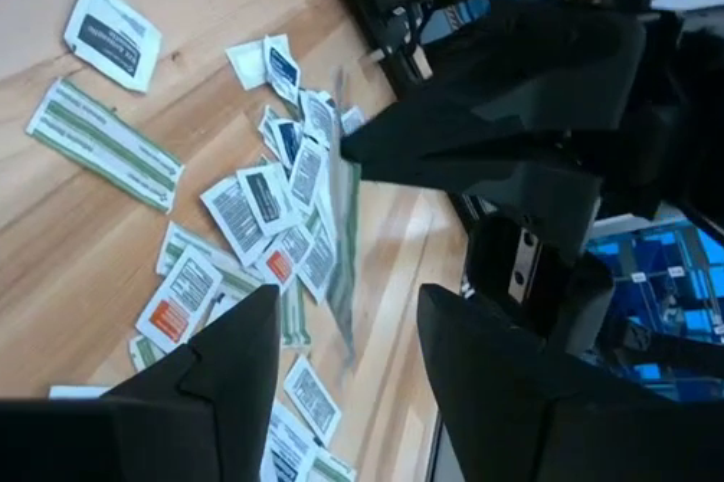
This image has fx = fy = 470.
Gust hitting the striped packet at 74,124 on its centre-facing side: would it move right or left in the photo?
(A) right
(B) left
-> (B)
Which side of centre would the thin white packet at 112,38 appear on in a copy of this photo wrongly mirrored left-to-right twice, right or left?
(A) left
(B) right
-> (A)
